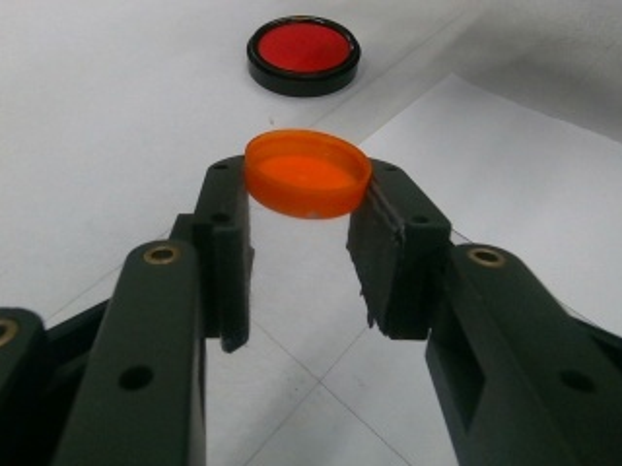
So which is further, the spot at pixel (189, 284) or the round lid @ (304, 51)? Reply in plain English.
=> For the spot at pixel (189, 284) versus the round lid @ (304, 51), the deeper object is the round lid @ (304, 51).
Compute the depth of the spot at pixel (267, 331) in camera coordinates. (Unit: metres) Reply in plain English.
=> The spot at pixel (267, 331) lies at roughly 0.162m from the camera.
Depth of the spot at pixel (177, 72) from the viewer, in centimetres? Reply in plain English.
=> The z-distance from the camera to the spot at pixel (177, 72) is 25.5cm.
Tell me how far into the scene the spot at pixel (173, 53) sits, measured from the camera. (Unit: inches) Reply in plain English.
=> In camera coordinates, the spot at pixel (173, 53) has a depth of 10.5in.
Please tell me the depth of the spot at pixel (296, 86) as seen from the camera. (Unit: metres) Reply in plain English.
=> Along the camera's viewing axis, the spot at pixel (296, 86) is 0.240m out.
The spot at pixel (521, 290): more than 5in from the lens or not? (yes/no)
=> no
